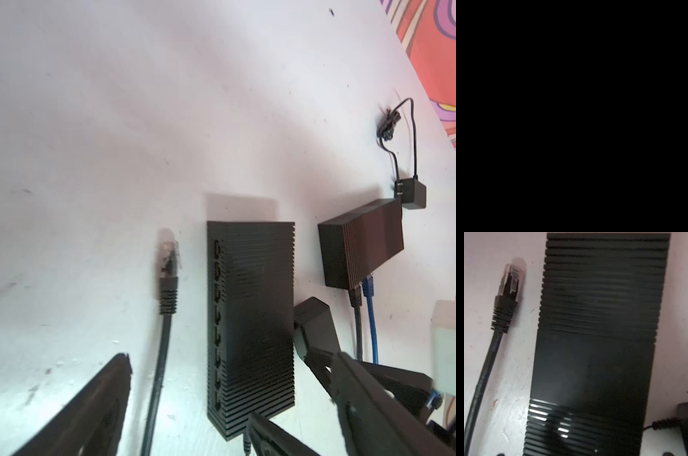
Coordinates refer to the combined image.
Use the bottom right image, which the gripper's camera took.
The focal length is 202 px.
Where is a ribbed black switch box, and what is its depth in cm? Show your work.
Pixel: (597, 369)
Endpoints: (532, 372), (649, 385)
Size in the image = sqrt((649 - 532)^2 + (385 - 372)^2) = 118 px
True size: about 6.6 cm
Distance = focal length * true size / size in the image = 202 * 6.6 / 118 = 11.3 cm
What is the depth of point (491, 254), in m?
0.149
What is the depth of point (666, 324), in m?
0.127
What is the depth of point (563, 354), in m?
0.116
